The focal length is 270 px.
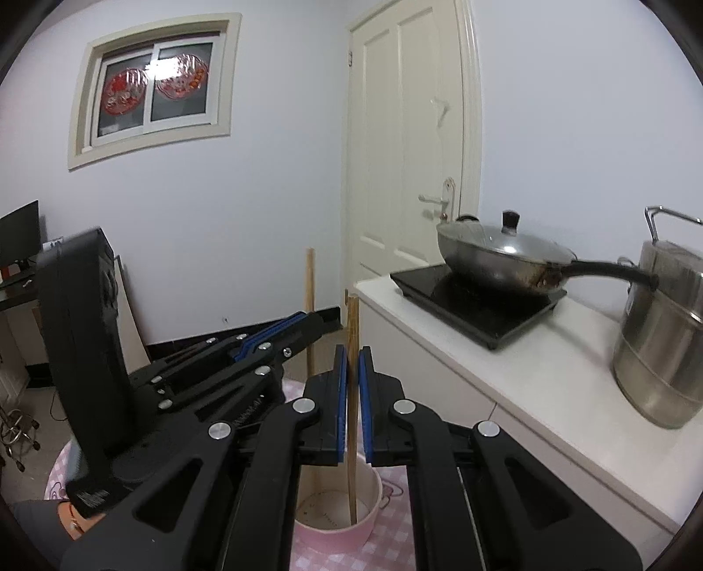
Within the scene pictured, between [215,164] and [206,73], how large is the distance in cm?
61.6

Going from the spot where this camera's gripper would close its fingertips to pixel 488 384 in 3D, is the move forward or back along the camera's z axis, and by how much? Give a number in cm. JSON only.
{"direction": "forward", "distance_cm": 18.7}

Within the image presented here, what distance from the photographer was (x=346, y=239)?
5.554 ft

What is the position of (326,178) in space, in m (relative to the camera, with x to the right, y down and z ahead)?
(-0.147, -0.648, 1.552)

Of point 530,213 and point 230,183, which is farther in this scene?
point 230,183

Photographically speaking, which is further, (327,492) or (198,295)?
(198,295)

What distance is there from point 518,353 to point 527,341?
5.3 cm

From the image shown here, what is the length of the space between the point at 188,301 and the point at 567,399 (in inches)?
67.95

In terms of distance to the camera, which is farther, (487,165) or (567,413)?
(487,165)

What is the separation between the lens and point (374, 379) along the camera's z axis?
9.4 centimetres

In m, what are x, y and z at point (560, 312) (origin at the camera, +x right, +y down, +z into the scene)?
(0.490, 0.062, 0.493)

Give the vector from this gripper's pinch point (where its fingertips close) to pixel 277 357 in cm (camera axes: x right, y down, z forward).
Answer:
(-4.0, 0.1, 0.6)

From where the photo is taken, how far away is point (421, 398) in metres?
0.450

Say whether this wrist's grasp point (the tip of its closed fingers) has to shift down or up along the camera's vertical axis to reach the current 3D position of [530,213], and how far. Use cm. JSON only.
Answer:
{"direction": "up", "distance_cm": 24.7}

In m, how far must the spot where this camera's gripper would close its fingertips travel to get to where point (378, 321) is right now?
0.423

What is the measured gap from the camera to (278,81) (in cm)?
119.6

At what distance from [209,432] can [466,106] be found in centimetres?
102.9

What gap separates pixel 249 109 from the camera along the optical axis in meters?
1.199

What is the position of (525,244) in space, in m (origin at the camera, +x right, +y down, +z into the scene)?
(0.346, -0.081, 0.452)

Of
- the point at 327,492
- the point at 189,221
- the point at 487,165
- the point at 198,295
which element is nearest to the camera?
the point at 327,492

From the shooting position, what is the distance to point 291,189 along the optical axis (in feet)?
4.889

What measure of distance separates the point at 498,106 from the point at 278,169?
118.3 cm

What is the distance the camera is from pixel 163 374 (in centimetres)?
11.8

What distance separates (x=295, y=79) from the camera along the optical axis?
1226 mm

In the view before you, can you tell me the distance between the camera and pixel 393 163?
1.160 metres

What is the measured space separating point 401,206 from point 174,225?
120.5cm

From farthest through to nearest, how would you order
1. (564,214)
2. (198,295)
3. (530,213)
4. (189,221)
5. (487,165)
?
(198,295), (189,221), (487,165), (530,213), (564,214)
